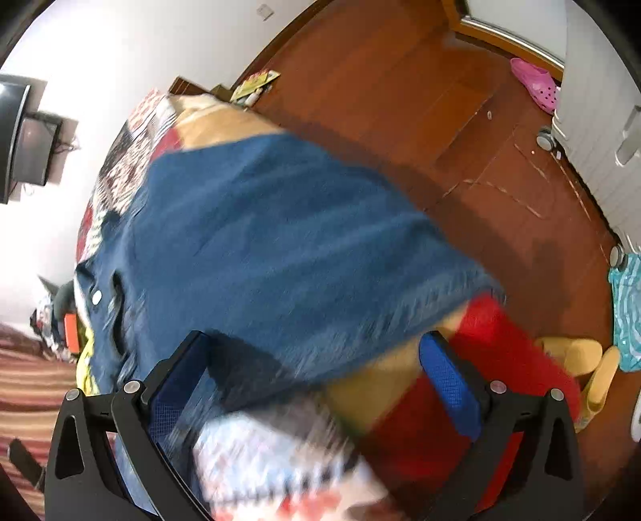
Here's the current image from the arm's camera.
* **the wooden floor seen at <400, 100>/the jacket seen at <280, 240> farther from lens:** wooden floor
* **the spot at <219, 126> depth estimate (centimeters):** 20.1
* **farther from camera (the spot at <341, 197> vs the spot at <495, 323>):** spot at <341, 197>
* **foreground pick, the spot at <157, 210> vs the spot at <235, 304>:** spot at <235, 304>
* **the wooden floor seen at <400, 100> → the jacket seen at <280, 240> length (centimeters):** 76.5
* **far object the spot at <323, 453> vs the spot at <143, 247>:** spot at <143, 247>
